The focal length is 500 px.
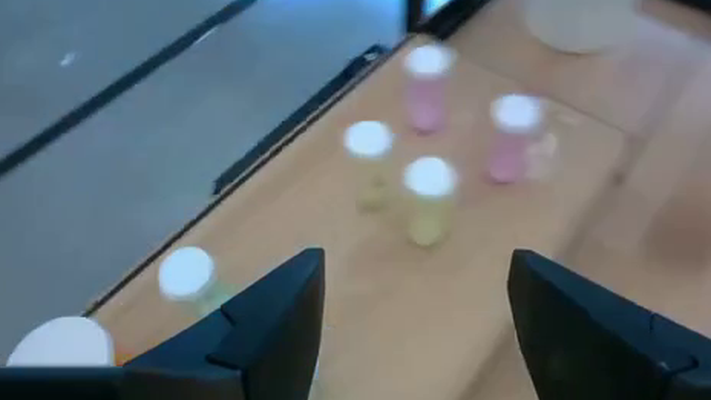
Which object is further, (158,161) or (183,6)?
(183,6)

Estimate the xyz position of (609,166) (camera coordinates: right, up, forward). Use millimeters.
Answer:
(176, 24, 337)

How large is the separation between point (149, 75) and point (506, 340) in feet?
5.790

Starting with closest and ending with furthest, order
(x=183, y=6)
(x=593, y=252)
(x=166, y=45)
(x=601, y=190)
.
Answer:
(x=601, y=190) → (x=593, y=252) → (x=166, y=45) → (x=183, y=6)

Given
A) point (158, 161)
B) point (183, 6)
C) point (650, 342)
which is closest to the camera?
point (650, 342)

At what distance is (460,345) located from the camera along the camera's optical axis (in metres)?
0.278

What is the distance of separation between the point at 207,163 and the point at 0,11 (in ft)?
4.332

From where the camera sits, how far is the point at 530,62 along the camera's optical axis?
463mm

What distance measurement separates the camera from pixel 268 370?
0.229 feet

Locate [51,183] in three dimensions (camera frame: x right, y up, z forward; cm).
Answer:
(-92.3, 5.2, 152.6)

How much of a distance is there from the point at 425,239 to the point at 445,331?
0.189 ft

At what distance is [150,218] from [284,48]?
79.5 centimetres

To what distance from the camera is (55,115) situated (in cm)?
169.2

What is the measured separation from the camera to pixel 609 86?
0.441 meters

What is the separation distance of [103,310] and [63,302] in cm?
118.4

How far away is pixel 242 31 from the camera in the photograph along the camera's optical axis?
1.900 meters

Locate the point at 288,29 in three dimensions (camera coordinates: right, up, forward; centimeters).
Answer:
(-25.3, 64.8, 188.6)

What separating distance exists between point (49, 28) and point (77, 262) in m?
1.143

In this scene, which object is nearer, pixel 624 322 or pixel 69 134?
pixel 624 322

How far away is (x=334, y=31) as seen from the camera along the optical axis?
186.3 cm

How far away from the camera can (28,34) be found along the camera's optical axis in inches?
77.37

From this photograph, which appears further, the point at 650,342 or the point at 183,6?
the point at 183,6

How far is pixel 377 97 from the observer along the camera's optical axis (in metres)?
0.386
